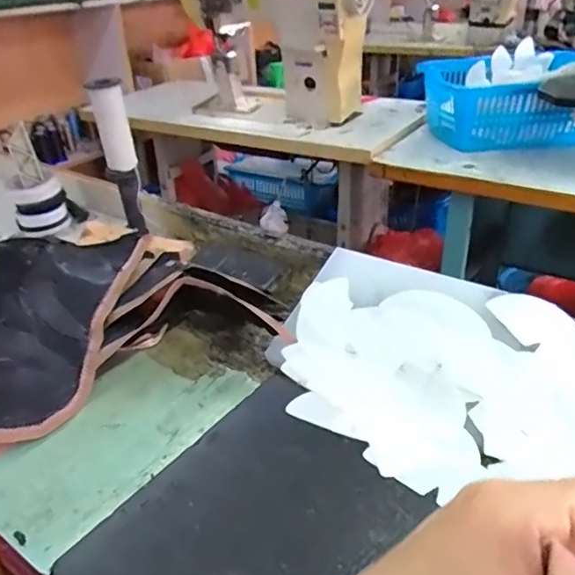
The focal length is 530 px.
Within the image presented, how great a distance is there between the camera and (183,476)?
518mm

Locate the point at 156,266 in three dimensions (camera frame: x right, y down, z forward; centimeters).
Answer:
(-21.4, -3.3, 87.6)

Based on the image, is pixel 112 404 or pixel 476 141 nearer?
pixel 112 404

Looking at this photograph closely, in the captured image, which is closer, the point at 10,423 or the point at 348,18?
the point at 10,423

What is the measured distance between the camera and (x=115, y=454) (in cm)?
58.7

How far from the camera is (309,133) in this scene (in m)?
1.686

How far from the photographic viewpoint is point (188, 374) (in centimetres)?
70.2

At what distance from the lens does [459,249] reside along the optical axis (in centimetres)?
143.8

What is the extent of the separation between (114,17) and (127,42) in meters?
0.109

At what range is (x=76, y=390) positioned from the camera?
670 millimetres

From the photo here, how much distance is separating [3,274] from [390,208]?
4.884 ft

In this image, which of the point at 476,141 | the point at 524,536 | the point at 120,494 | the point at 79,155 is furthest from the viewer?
the point at 79,155

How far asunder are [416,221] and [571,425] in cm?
148.9

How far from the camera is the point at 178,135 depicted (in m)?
2.032

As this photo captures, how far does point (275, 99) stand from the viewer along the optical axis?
1.917 meters

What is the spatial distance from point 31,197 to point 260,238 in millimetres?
540

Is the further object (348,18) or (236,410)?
(348,18)

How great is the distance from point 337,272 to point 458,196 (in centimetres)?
75.1

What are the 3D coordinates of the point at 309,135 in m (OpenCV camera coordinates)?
(0.068, -0.475, 1.697)

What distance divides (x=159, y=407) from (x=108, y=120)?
0.469 metres

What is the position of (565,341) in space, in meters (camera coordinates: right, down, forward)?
(0.314, 0.061, 0.601)

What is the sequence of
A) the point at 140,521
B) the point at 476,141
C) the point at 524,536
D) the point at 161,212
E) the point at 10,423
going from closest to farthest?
the point at 524,536
the point at 140,521
the point at 10,423
the point at 161,212
the point at 476,141

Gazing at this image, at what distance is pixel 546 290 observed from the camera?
6.060 ft
